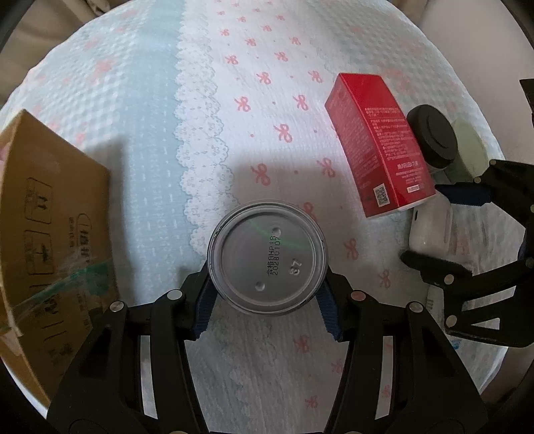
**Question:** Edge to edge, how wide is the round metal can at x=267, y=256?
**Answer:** 5.2cm

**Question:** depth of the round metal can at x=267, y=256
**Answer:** 8.4cm

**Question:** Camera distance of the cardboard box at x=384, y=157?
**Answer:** 9.8cm

